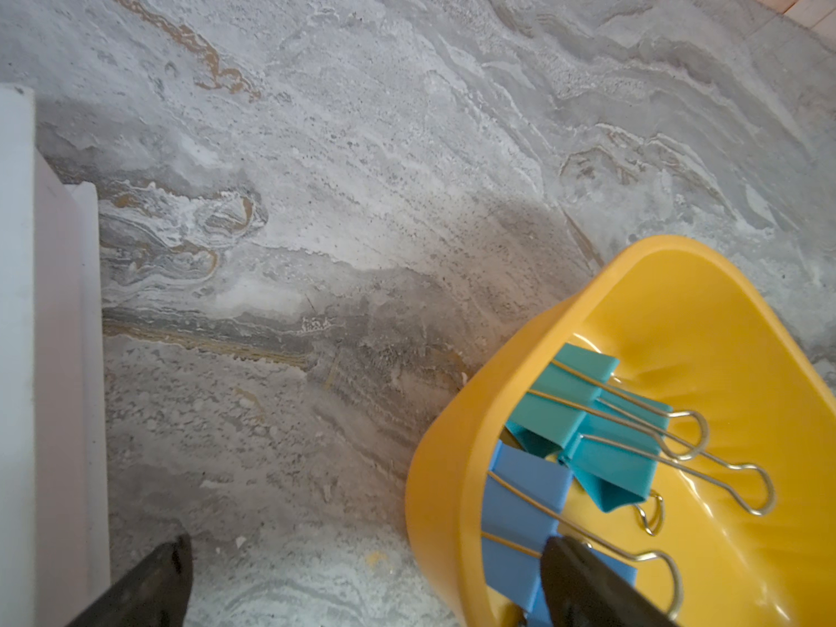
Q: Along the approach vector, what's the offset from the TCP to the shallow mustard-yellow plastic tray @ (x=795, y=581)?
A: around 46 millimetres
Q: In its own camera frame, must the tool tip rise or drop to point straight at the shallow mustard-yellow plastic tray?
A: down
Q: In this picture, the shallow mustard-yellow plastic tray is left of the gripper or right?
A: right
